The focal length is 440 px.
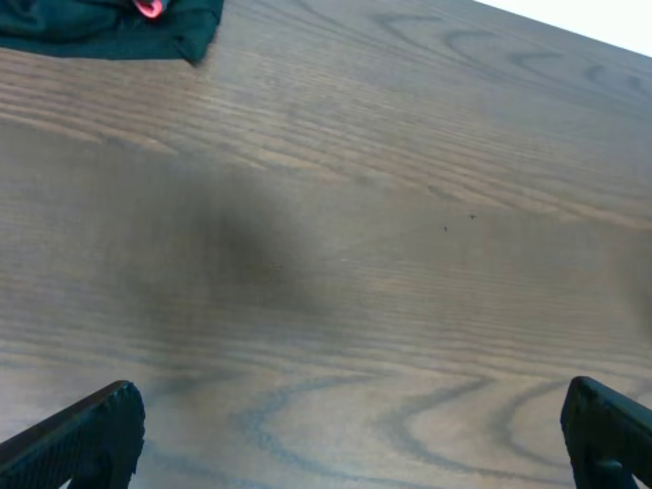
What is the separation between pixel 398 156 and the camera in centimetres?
45.7

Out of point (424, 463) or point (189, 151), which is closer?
point (424, 463)

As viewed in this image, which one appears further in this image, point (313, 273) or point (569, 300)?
point (569, 300)

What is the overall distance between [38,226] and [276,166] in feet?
0.633

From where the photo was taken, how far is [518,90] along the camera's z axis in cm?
56.3

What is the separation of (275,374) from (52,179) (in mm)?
228

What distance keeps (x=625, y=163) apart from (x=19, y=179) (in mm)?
671

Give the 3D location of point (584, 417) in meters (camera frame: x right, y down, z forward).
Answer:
(0.051, 0.034, 0.085)

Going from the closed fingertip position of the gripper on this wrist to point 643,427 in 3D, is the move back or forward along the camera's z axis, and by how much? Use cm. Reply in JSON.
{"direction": "back", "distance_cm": 2.6}

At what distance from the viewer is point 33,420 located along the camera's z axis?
0.926 feet

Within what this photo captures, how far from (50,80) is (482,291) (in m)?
0.429

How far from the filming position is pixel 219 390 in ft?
1.045

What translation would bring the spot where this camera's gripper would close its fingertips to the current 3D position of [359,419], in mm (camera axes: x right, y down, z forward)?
(23, 100, 241)

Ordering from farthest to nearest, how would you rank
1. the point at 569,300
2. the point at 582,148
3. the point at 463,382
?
the point at 582,148
the point at 569,300
the point at 463,382

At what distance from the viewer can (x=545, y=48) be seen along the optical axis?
0.623 m

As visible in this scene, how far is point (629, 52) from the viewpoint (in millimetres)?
692

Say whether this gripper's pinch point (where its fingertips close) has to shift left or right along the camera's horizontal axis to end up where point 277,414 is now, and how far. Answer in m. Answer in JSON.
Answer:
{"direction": "left", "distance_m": 0.038}

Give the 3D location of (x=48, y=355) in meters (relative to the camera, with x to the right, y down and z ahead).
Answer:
(-0.185, 0.074, 0.299)

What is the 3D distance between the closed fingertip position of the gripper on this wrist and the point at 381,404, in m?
0.270

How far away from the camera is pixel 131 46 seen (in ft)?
1.342

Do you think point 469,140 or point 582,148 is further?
point 582,148

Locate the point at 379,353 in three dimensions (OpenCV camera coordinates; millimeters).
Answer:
(45, 90, 363)

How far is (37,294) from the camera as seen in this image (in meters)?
0.313

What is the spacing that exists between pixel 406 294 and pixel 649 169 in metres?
0.436

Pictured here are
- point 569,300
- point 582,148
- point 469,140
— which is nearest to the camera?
point 569,300

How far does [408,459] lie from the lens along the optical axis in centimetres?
33.3

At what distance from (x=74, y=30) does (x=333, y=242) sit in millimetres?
286
